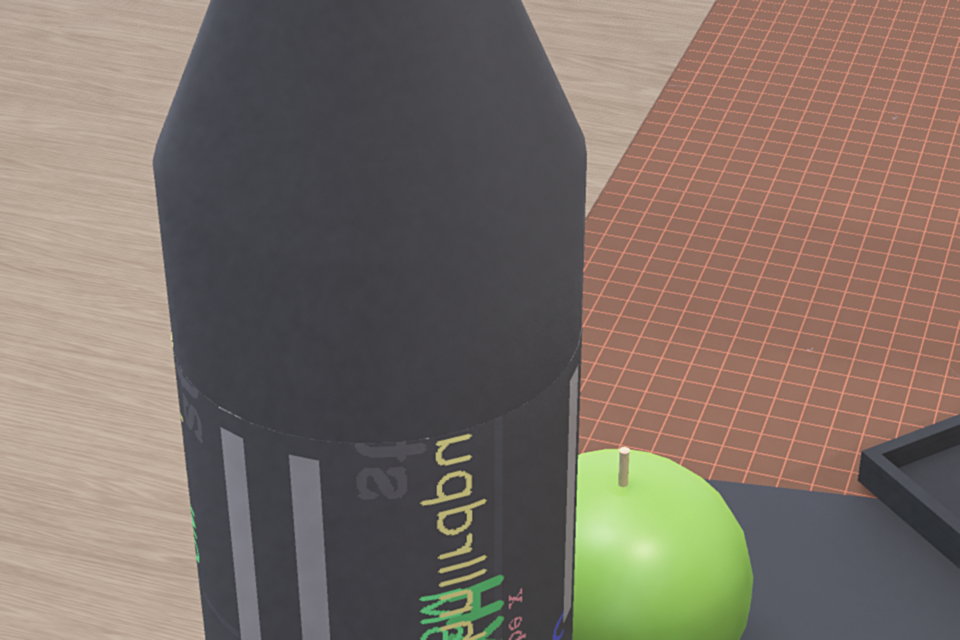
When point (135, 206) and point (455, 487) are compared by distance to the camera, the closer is point (455, 487).
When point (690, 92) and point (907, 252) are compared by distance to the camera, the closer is point (907, 252).
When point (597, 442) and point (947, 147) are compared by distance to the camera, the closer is point (597, 442).
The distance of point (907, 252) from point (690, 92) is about 13.8 centimeters.
